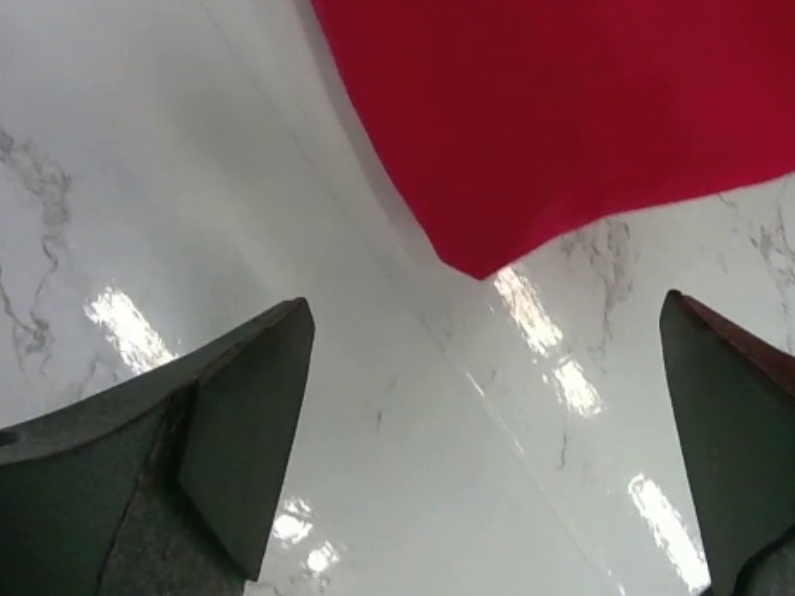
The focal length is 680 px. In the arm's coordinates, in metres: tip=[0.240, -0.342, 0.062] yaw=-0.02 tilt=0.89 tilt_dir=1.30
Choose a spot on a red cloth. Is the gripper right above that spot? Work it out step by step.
Red cloth: at (589, 18)
Going straight down, the gripper lands at: (434, 290)
Gap right in the picture: about 0.042 m
Gap up in the picture: about 0.077 m
Picture right, in the arm's axes = (cos(yaw), sin(yaw)) = (cos(-0.02), sin(-0.02)) = (1.000, -0.020)
Picture up, in the arm's axes = (-sin(yaw), cos(yaw)) = (0.020, 1.000)
Move = gap right * picture right + gap up * picture up = 0.042 * (1.000, -0.020) + 0.077 * (0.020, 1.000) = (0.044, 0.076) m
New position = tip + move = (0.240, -0.342) + (0.044, 0.076) = (0.284, -0.266) m
Length of the move = sqrt(0.044^2 + 0.076^2) = 0.088 m
Lined up (within 0.02 m)? 0.088 >= 0.02, so no
